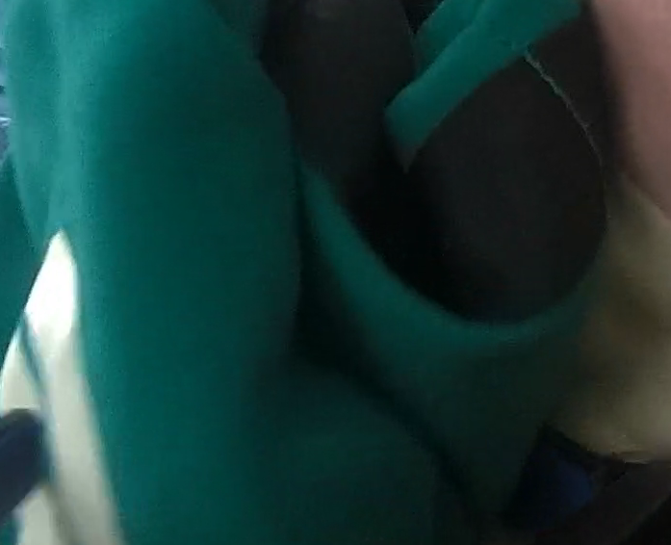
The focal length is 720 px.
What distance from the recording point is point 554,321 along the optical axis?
9.7 centimetres

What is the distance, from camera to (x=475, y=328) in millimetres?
94

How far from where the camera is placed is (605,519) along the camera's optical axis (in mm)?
76

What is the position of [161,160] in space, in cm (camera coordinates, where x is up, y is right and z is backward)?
(1.4, -2.1, -8.5)

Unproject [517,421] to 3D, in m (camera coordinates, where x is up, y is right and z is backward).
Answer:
(-0.021, 0.026, -0.097)

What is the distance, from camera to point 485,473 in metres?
0.10

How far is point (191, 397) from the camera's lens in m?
0.09

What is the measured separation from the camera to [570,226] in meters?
0.10

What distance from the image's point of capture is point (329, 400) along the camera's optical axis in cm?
9.4

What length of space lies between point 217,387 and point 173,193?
26mm

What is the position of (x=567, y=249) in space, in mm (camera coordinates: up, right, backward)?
(3, 32, -96)

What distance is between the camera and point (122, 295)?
0.280ft

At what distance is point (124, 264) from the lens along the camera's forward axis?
0.09 m
